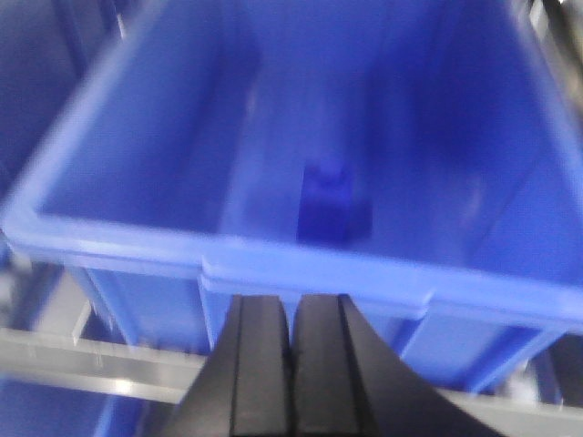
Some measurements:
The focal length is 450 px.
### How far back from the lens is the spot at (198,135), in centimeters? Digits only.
55.3

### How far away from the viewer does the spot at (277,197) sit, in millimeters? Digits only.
495

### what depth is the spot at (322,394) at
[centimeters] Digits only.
7.8

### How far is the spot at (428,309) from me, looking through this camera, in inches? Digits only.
9.6

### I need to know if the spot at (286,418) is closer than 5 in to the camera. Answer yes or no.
Yes

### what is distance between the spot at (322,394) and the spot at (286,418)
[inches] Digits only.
0.3

